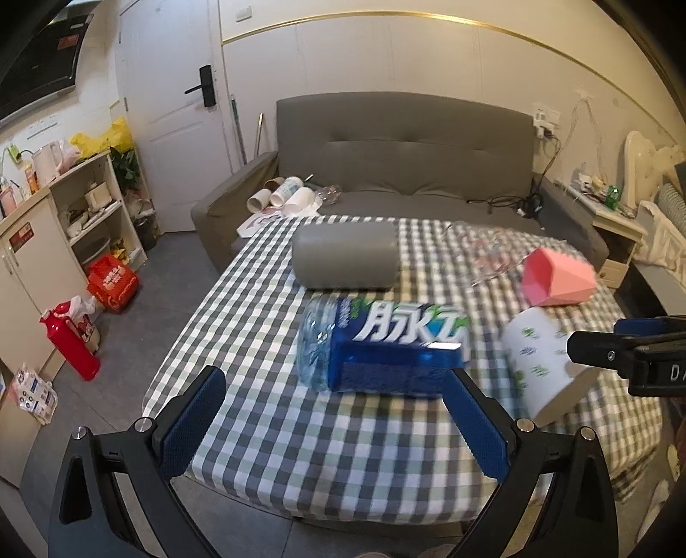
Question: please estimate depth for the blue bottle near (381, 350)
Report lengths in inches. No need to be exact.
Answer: Close to 6 inches.

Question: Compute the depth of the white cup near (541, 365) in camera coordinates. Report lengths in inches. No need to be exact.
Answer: Looks like 5 inches.

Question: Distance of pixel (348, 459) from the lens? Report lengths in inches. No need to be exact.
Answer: Depth: 6 inches.

